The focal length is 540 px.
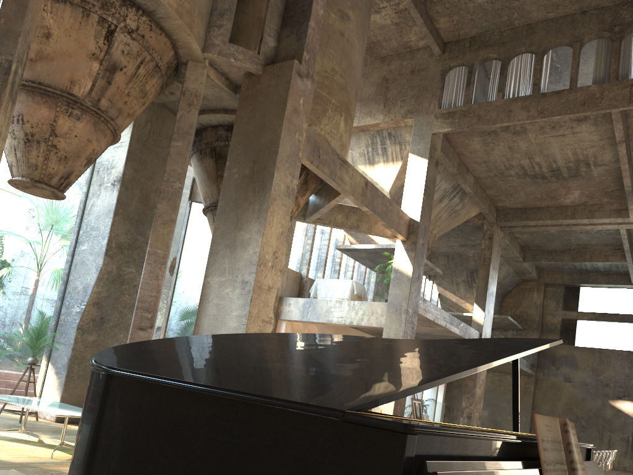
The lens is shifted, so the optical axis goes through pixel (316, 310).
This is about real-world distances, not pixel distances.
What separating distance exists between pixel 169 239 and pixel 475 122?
375 inches

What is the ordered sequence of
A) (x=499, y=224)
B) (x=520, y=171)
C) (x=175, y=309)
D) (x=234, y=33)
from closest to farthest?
(x=234, y=33) < (x=520, y=171) < (x=499, y=224) < (x=175, y=309)

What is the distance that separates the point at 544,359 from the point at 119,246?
2385 cm

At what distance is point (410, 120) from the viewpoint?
15693 mm

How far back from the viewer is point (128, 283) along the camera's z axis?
10.6 m

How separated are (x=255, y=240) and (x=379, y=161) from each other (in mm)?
9714

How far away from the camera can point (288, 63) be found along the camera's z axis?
8813 mm

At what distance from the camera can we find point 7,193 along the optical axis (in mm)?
22527

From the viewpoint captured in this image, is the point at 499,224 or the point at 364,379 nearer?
the point at 364,379

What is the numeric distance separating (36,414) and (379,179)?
39.1ft

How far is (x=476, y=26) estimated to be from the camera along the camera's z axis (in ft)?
47.9

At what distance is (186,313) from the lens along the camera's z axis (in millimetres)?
54459

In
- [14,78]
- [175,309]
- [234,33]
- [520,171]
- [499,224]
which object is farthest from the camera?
[175,309]

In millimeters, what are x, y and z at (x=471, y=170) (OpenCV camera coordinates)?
(5207, -4706, 18193)

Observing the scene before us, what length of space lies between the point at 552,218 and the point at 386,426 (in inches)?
840

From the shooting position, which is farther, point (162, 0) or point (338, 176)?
point (338, 176)

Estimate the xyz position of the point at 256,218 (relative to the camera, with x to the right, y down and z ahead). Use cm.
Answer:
(-94, -145, 847)

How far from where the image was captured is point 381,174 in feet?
56.1

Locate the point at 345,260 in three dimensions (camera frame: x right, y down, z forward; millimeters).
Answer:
(3252, -5758, 61457)

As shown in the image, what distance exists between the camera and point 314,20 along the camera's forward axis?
9113 millimetres

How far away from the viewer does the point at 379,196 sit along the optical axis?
521 inches

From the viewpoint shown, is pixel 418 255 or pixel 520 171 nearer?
pixel 418 255

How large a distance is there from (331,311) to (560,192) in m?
9.39
